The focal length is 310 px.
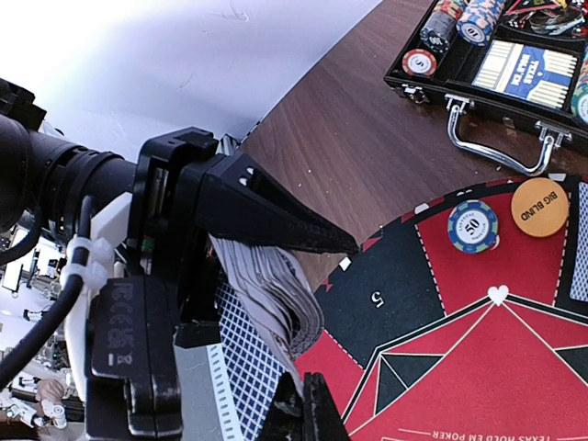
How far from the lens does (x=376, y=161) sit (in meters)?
0.330

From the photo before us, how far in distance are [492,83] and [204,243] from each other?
272 millimetres

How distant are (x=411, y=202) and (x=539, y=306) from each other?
0.151m

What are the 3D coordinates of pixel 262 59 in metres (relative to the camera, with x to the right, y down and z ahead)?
(-0.067, -0.294, 0.527)

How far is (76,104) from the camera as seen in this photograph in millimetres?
465

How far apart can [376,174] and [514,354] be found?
221 mm

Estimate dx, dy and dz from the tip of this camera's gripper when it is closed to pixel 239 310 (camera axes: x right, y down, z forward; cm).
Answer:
(-2.6, -1.6, 3.4)

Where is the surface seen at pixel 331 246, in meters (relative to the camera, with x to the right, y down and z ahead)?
(0.015, 0.013, 0.143)

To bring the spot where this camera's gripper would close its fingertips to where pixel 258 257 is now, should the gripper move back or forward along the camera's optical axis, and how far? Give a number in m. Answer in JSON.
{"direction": "forward", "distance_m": 0.028}

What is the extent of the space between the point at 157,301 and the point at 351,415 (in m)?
0.242

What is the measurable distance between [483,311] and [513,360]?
4.5cm

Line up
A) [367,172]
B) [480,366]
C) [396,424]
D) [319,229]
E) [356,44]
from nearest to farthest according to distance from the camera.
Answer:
[319,229], [480,366], [396,424], [367,172], [356,44]

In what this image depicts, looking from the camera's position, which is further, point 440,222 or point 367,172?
point 367,172

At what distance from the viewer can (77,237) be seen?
7.7cm

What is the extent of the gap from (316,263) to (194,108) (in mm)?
412

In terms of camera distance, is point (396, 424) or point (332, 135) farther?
point (332, 135)

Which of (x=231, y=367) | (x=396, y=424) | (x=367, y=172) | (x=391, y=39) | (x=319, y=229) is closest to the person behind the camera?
(x=231, y=367)

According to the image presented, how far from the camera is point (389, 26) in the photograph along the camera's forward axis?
0.393m

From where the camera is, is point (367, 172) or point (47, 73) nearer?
point (367, 172)

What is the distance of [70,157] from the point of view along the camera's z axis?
127 millimetres

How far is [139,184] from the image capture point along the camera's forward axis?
109 millimetres

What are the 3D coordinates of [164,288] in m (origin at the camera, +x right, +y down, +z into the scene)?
(-0.040, 0.021, 0.086)

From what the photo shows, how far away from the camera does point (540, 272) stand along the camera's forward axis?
179mm

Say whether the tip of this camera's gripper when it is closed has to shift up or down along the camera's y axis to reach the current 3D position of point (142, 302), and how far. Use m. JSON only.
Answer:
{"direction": "up", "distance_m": 0.031}

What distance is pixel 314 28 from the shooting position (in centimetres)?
50.3

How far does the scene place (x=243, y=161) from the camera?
150 millimetres

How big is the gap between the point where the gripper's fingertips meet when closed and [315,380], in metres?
0.012
